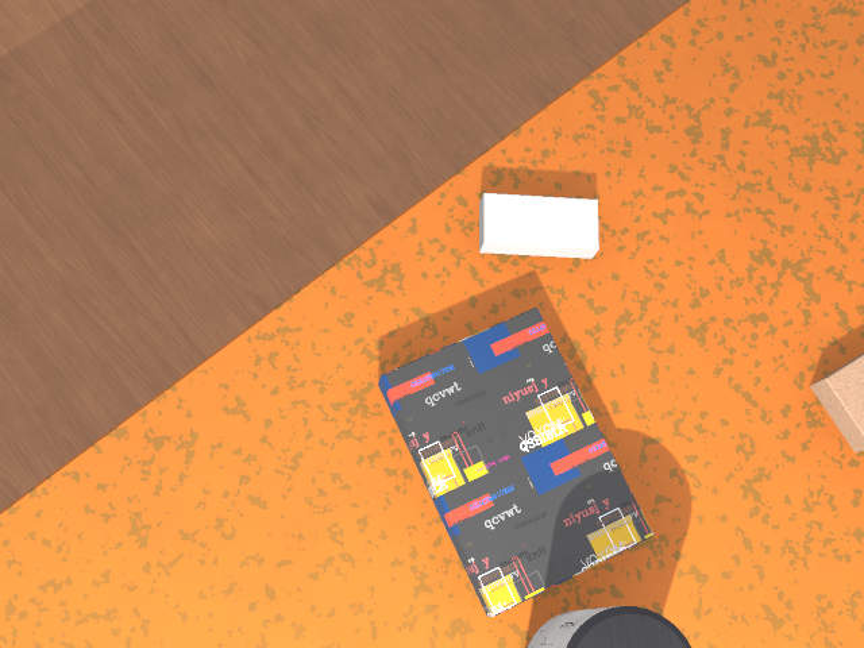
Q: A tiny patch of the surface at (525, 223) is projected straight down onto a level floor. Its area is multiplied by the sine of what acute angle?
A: around 90 deg
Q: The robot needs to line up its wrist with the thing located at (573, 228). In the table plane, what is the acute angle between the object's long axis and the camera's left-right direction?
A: around 1 deg
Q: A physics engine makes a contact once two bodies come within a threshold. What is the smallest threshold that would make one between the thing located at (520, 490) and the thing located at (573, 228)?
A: around 44 mm
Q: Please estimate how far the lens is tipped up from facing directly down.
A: around 17 deg
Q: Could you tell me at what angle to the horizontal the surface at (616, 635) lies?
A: around 0 deg
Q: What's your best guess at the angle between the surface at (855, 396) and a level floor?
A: around 0 deg
